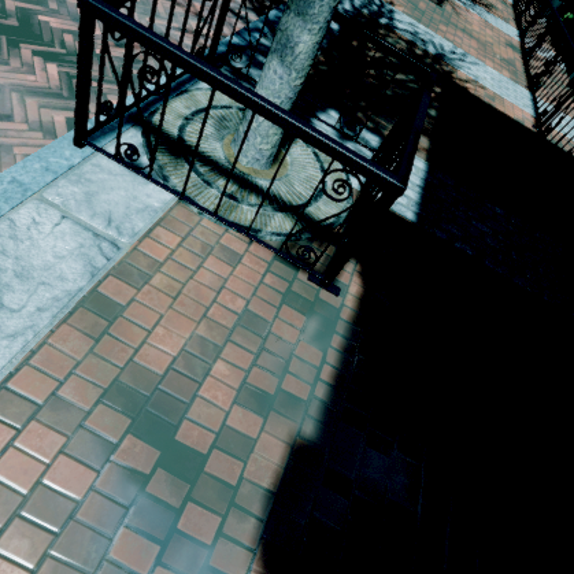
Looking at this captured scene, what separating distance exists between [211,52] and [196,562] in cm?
417

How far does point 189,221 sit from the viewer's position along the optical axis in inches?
121

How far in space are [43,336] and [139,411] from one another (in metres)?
0.61

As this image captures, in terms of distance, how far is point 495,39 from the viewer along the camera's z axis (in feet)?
32.5

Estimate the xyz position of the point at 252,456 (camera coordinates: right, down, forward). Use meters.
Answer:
(-0.17, 0.86, 2.35)

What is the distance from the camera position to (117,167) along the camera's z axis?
3063 mm

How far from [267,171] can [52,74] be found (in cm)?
194

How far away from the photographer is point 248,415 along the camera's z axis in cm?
246

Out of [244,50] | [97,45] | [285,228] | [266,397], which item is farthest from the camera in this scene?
[244,50]

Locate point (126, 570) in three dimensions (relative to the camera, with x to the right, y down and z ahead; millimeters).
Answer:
(-646, 1140, 1929)

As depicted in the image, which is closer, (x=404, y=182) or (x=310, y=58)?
(x=404, y=182)

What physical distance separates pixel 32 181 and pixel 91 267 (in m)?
0.72

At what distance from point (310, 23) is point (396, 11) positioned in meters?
6.66

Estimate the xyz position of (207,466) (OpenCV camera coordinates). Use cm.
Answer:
(-38, 86, 224)

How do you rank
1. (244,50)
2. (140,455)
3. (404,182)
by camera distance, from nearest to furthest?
(140,455)
(404,182)
(244,50)

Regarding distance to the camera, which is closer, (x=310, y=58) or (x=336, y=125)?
(x=310, y=58)

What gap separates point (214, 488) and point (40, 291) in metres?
1.35

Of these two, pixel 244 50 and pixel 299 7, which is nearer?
pixel 299 7

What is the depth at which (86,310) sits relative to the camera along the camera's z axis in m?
2.45

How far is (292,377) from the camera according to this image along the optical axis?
2685 millimetres

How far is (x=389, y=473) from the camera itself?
102 inches

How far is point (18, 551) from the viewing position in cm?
183

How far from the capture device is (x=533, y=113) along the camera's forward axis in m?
7.54
